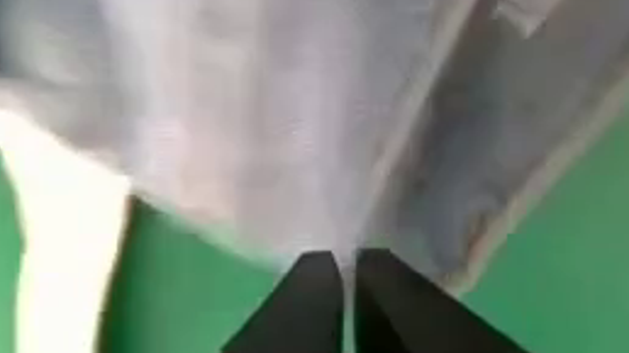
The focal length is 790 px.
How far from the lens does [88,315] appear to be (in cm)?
21.5

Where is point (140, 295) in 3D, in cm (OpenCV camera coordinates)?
(-4.9, 3.3, 21.8)

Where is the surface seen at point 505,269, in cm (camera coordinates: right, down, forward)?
(4.9, 2.4, 20.6)

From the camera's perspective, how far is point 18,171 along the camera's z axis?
0.208 metres

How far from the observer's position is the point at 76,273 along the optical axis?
0.213 metres

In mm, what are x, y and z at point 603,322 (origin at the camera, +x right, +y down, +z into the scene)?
(73, 37, 206)

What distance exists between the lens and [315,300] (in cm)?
8.8

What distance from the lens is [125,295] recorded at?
0.717 ft

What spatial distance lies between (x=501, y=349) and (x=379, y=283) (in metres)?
0.021

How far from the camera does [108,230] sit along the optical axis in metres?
0.208

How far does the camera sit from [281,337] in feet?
0.256

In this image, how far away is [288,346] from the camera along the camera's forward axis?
7.6 centimetres

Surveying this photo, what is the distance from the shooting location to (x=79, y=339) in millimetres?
217

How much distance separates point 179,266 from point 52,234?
1.39 inches
